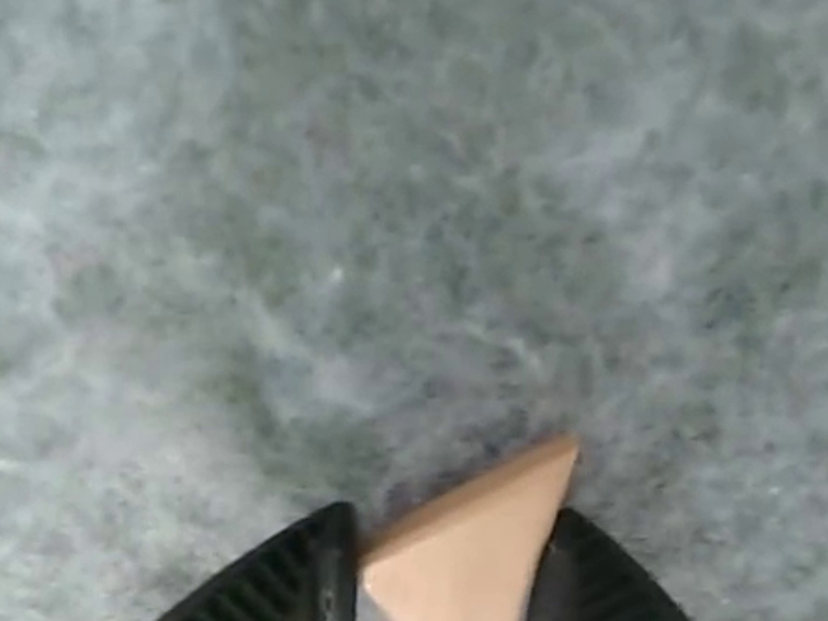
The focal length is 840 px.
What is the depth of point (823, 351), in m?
0.105
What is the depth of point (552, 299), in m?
0.104
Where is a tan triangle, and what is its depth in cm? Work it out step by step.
Location: (467, 588)
Edges: (375, 536), (531, 587)
Size in the image = √((531 - 375)² + (587 - 536)²) = 164 px
Physical size ≈ 2.2 cm
Distance = focal length · physical size / size in the image = 840 · 2.2 / 164 = 11.3 cm
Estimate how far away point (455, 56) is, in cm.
9.4
